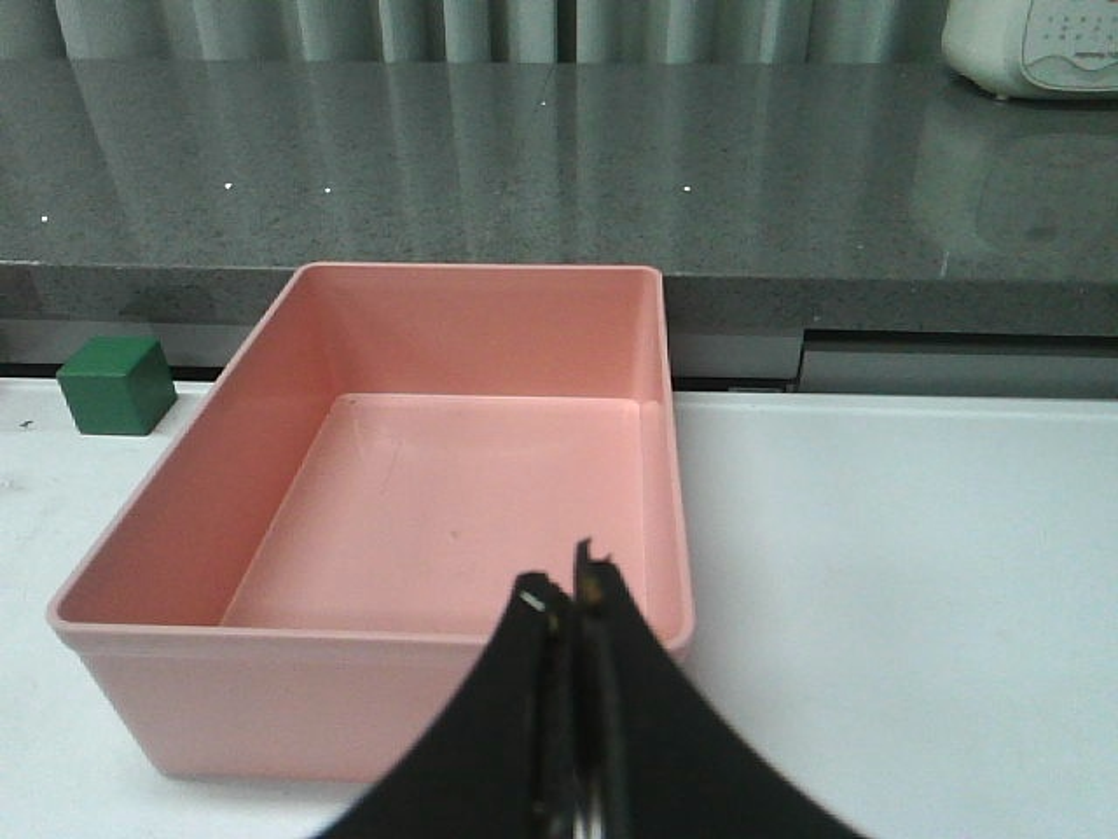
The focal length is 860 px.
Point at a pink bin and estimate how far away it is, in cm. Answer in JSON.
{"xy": [413, 441], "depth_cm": 57.1}
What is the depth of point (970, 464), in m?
0.550
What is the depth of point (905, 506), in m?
0.517
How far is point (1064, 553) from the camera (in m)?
0.482
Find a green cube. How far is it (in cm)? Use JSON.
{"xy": [117, 388], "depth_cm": 56.9}
